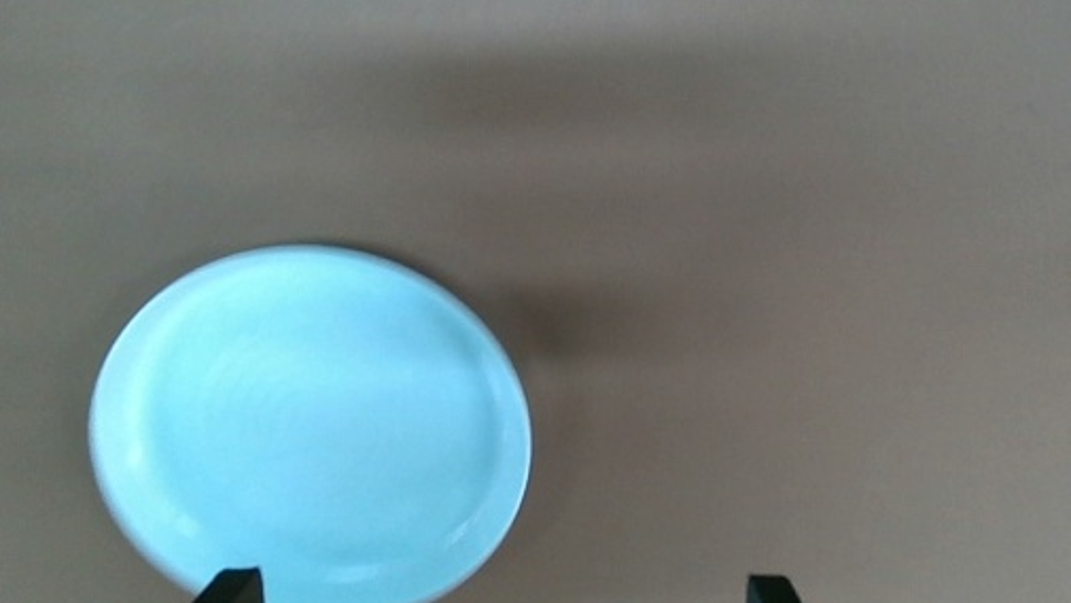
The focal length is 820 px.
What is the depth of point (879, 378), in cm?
38.2
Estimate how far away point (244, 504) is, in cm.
37.6
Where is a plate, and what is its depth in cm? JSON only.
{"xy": [310, 419], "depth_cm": 36.4}
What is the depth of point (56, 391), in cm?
35.4
